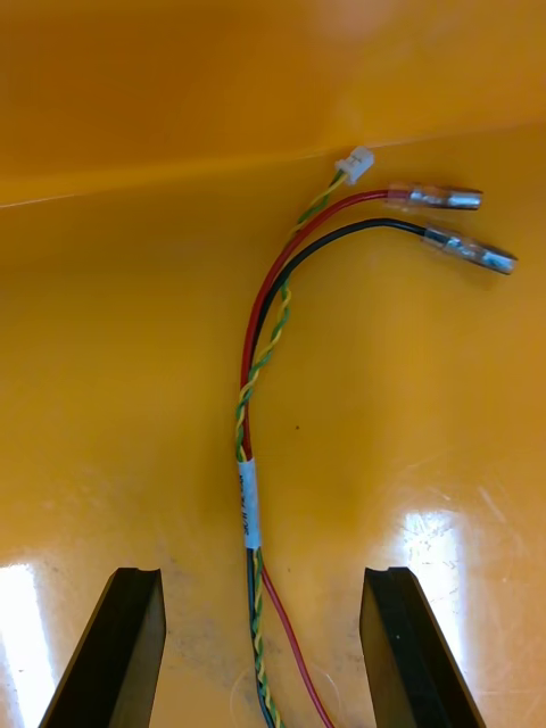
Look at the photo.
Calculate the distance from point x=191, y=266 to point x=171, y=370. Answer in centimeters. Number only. 2.7
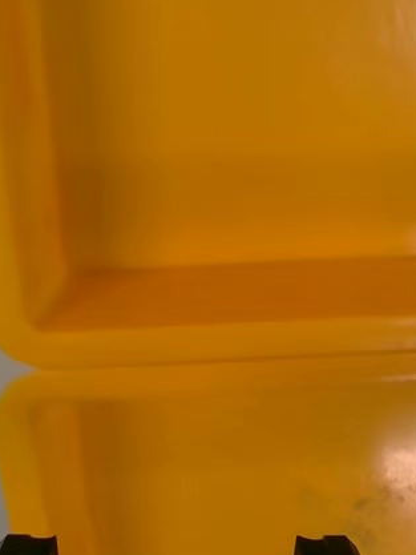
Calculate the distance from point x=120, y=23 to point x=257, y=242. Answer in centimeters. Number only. 11.4
